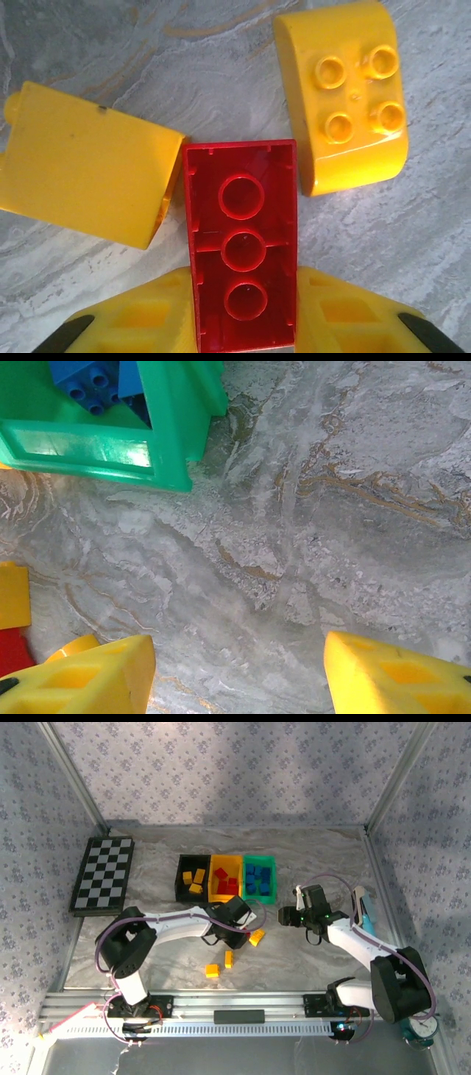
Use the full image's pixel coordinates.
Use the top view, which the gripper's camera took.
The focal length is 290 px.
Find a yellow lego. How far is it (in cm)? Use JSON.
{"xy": [358, 92], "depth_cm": 8.6}
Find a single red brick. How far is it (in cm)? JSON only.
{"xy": [243, 242], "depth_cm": 8.8}
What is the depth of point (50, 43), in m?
0.094
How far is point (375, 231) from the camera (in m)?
0.114
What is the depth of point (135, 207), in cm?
7.2
